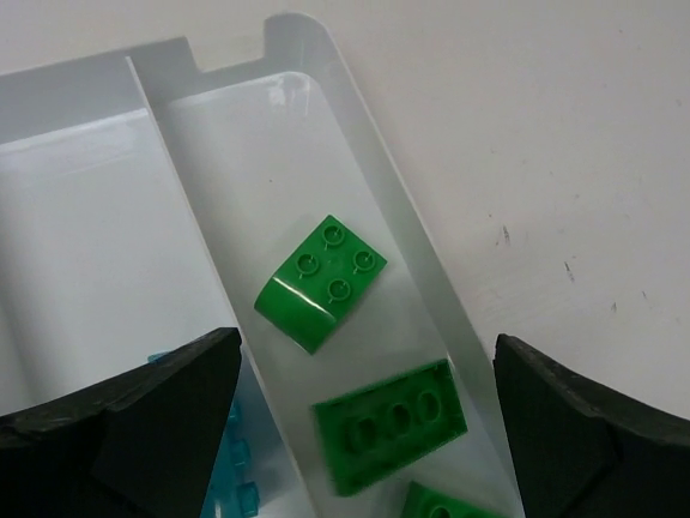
In this picture, the green brick at pixel (381, 426) is positioned, with respect to the white tray at pixel (117, 140), to the right.
The way the green brick at pixel (381, 426) must go, vertically in the frame, to land at the white tray at pixel (117, 140) is up.
